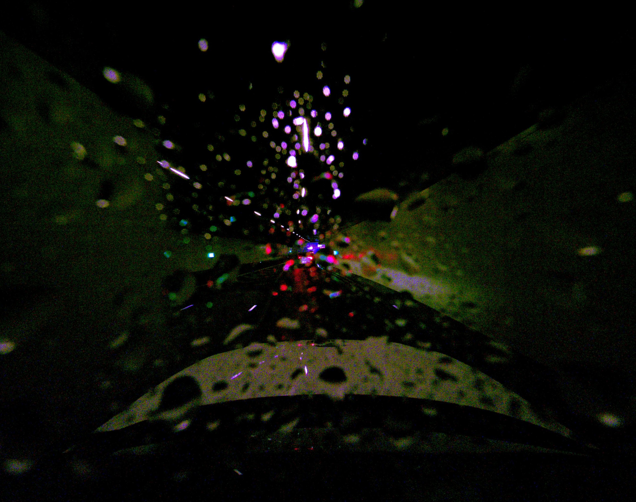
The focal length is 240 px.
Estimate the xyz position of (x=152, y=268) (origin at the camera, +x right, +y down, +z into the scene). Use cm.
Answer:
(-209, 23, 293)

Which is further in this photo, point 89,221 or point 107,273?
point 107,273

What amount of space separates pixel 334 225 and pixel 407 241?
1360 cm

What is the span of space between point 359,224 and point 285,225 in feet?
65.0

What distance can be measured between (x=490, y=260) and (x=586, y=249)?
143 centimetres

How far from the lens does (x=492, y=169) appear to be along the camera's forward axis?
12.2 ft

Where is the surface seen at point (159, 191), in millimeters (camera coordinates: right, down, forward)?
(-2122, -748, 3091)

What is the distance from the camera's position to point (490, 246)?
12.7ft

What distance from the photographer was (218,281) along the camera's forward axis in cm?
1273

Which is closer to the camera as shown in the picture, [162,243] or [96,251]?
[96,251]

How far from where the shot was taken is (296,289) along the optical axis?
943cm

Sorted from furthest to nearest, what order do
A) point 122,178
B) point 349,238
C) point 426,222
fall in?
point 349,238 → point 426,222 → point 122,178

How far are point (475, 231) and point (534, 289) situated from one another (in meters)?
1.41

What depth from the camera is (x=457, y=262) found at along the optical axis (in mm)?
4782

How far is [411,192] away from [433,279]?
103 inches

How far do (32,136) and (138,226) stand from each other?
1.13 metres

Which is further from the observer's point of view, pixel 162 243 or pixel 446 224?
pixel 446 224

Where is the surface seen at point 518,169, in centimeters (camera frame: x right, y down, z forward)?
(268, -109, 325)

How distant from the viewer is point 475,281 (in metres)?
4.25

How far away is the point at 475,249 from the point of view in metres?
4.19

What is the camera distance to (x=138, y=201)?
2751 millimetres

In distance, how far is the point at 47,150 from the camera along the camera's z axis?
1.88 meters

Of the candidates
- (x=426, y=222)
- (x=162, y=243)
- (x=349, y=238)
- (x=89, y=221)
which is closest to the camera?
(x=89, y=221)
